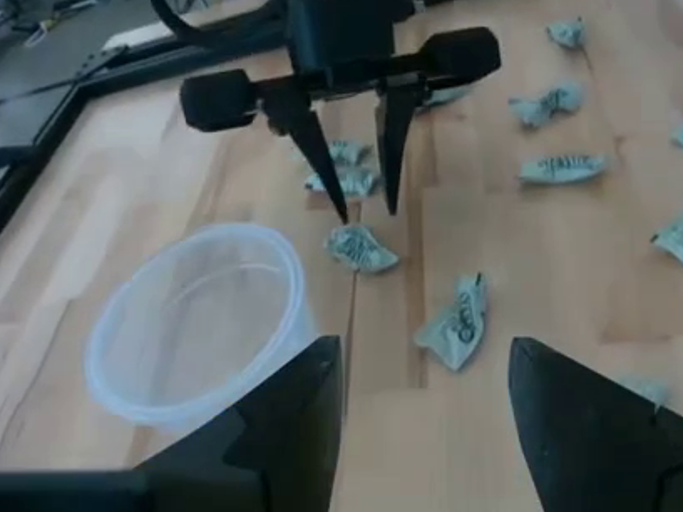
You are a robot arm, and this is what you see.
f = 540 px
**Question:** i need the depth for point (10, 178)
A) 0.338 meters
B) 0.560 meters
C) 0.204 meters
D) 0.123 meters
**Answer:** B) 0.560 meters

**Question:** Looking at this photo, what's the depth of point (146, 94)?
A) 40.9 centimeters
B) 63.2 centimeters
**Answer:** B) 63.2 centimeters

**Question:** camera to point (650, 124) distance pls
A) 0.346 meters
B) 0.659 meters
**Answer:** A) 0.346 meters

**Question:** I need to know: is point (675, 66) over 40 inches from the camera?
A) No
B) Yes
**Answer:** A) No

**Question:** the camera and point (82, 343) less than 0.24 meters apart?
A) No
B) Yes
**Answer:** A) No

